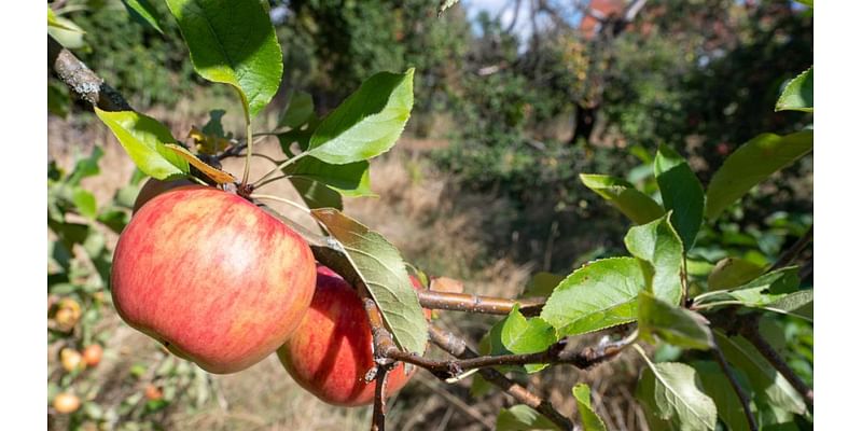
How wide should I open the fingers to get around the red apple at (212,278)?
My estimate is 7.4 cm.
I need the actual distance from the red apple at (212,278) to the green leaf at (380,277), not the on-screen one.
About 6.2 cm, straight-line.
